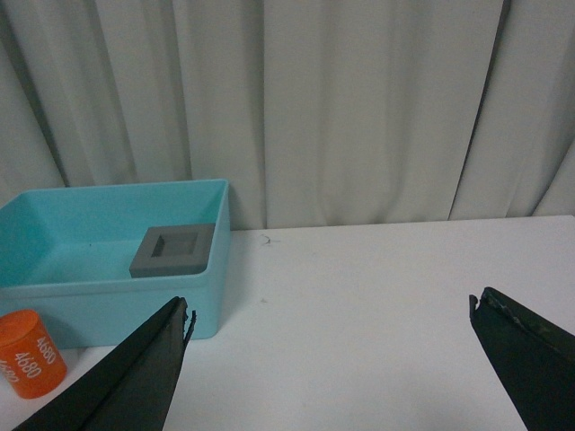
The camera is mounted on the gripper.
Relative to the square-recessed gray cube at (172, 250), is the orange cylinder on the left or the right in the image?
left

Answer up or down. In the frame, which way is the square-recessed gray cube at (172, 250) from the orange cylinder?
up

